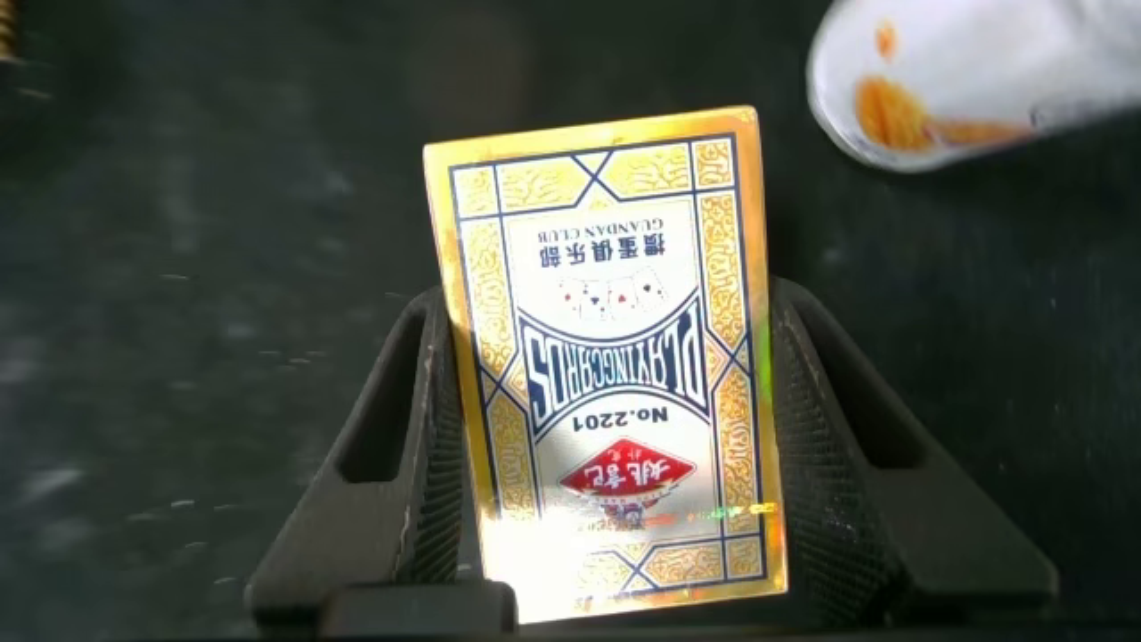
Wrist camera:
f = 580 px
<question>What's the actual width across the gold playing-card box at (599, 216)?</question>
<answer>The gold playing-card box at (599, 216) has a width of 0.061 metres.</answer>
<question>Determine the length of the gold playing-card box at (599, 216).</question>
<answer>The estimate for the length of the gold playing-card box at (599, 216) is 0.098 metres.</answer>
